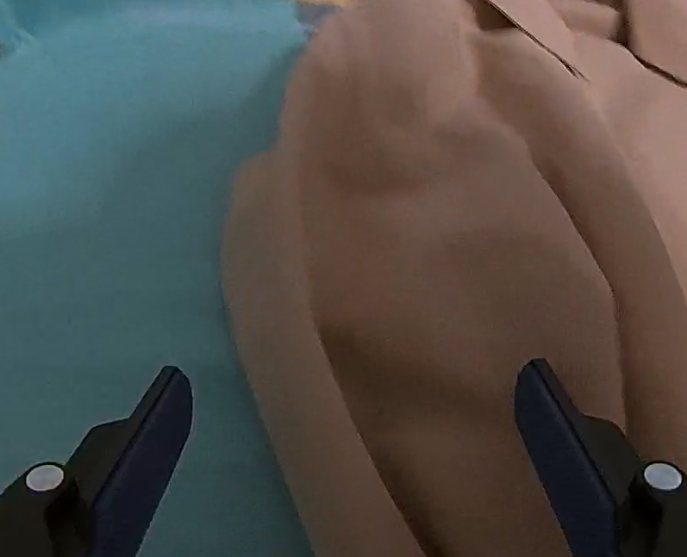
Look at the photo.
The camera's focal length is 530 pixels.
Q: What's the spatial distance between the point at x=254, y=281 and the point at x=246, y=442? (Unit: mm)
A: approximately 52 millimeters
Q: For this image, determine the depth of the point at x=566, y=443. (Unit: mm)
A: approximately 86 millimeters
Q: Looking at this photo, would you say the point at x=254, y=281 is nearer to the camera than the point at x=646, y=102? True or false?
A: true
